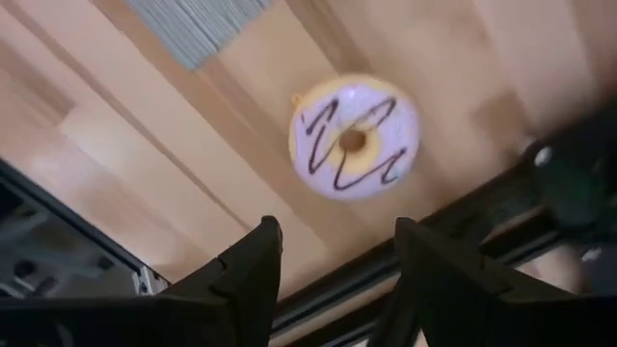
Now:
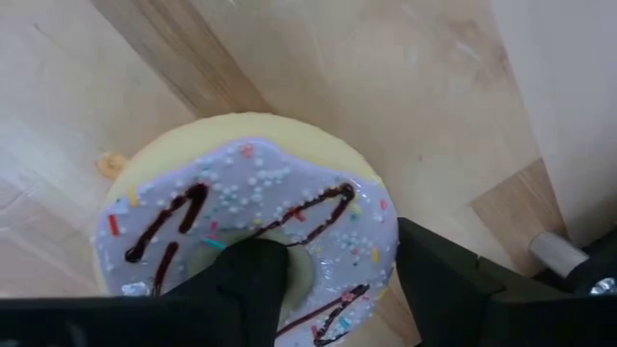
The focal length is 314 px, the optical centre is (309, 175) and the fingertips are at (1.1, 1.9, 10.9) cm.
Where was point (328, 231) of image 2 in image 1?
[386, 120]
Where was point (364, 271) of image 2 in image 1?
[405, 140]
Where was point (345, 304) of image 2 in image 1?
[396, 158]
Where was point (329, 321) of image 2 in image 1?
[388, 169]
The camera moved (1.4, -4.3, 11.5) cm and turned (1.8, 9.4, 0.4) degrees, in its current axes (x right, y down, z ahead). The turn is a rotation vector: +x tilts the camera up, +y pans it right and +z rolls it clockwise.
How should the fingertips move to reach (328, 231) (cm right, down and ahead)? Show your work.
In image 1: (386, 120)
Lens distortion: small
Corrected for the turn = (386, 120) rotated by (-1.8, -9.4, -0.4) degrees = (332, 131)
Disparity in y = 131 − 231 = -100 px
Pixels from centre = 131 − 175 = -44 px
Depth = (focal length × move down − pixels from centre × move ahead) / disparity = (314 × (-4.3) − (-44) × 11.5) / (-100) = (-1350.2 − (-506)) / (-100) = -844.2 / (-100) = 8.4 cm
Right of the camera = (x − centre x) × depth / focal length = (328 − 309) × 8.4 / 314 = 0.5 cm
Down from the camera = (y − centre y) × depth / focal length = (231 − 175) × 8.4 / 314 = 1.5 cm
Offset = (right, down, depth) − fingertips = (0.5, 1.5, 8.4) − (1.1, 1.9, 10.9) = (-0.6, -0.4, -2.5) cm
Is that point where the fingertips would close? maybe
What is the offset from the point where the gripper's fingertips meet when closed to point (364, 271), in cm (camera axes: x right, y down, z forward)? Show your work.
In image 1: (405, 140)
Lens distortion: small
Corrected for the turn = (405, 140) rotated by (-1.8, -9.4, -0.4) degrees = (350, 151)
Disparity in y = 151 − 271 = -120 px
Pixels from centre = 151 − 175 = -24 px
Depth = (focal length × move down − pixels from centre × move ahead) / disparity = (314 × (-4.3) − (-24) × 11.5) / (-120) = (-1350.2 − (-276)) / (-120) = -1074.2 / (-120) = 9.0 cm
Right of the camera = (x − centre x) × depth / focal length = (364 − 309) × 9.0 / 314 = 1.6 cm
Down from the camera = (y − centre y) × depth / focal length = (271 − 175) × 9.0 / 314 = 2.8 cm
Offset = (right, down, depth) − fingertips = (1.6, 2.8, 9.0) − (1.1, 1.9, 10.9) = (0.5, 0.9, -1.9) cm
Is that point where the fingertips would close? yes
